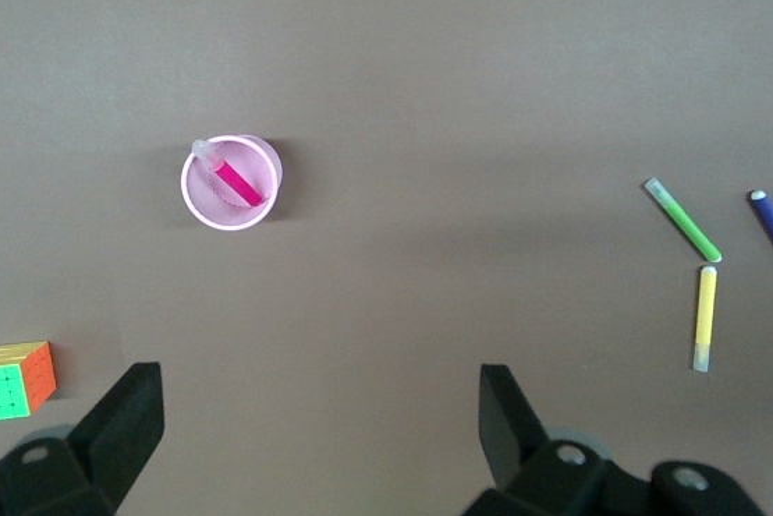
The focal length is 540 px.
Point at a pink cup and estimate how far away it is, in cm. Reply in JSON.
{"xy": [209, 200], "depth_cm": 56.5}
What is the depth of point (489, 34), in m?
0.59
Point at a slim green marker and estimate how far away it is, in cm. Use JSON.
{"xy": [652, 186], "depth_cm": 62.7}
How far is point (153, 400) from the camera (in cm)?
14.7
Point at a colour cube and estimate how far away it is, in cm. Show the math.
Position in the image: (9, 382)
Edges: (3, 345), (15, 418)
Apparent size = √((15 - 3)² + (418 - 345)²) = 74 px
Actual size ≈ 8.3 cm
Depth = focal length · actual size / apparent size = 540 · 8.3 / 74 = 60.6 cm
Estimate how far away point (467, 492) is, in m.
0.68
